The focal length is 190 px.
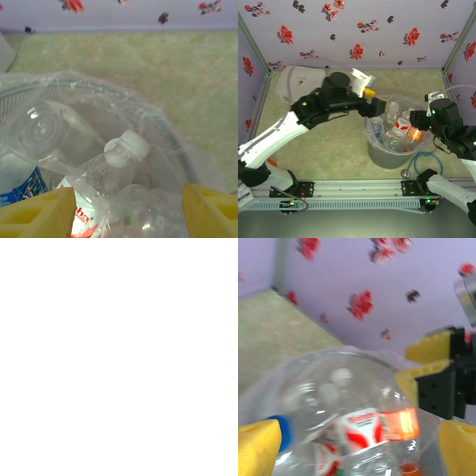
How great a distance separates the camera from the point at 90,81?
0.625 feet

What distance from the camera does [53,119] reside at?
0.183 m

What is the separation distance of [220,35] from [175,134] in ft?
1.863

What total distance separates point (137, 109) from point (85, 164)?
70 millimetres

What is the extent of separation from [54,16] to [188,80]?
1.604 ft

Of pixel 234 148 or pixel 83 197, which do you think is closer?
pixel 83 197

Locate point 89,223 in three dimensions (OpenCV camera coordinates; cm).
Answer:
(-2.4, 8.3, 15.4)

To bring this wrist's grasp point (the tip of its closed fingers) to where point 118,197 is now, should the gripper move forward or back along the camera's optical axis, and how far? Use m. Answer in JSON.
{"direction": "forward", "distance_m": 0.073}

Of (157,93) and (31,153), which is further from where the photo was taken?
(157,93)

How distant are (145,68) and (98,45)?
17.8cm

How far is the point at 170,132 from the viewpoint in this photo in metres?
0.160

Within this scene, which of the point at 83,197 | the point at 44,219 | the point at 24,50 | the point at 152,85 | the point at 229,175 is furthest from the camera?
the point at 24,50

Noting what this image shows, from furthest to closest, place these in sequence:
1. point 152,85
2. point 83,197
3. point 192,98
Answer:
point 152,85
point 192,98
point 83,197

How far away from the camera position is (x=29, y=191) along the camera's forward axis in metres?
0.235

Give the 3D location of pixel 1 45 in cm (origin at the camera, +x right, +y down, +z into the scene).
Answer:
(-34.4, -21.6, 57.2)

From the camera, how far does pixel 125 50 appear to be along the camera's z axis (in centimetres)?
59.5

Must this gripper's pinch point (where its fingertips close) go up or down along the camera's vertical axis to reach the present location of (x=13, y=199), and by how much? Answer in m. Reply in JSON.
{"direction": "down", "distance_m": 0.056}

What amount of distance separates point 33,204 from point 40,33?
752 mm

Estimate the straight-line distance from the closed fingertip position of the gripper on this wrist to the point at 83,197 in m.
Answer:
0.080

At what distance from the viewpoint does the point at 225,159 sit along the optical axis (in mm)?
411

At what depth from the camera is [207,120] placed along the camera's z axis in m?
0.458

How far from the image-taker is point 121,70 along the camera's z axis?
1.843ft

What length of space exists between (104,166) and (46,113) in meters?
0.074

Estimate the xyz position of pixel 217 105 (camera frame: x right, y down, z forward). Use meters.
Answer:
(0.247, -0.033, 0.474)

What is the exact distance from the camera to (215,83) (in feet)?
1.653

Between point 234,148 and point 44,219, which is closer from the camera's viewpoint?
point 44,219

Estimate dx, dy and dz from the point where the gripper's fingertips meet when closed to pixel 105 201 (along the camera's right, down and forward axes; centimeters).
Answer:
(-1.6, 3.3, 7.0)
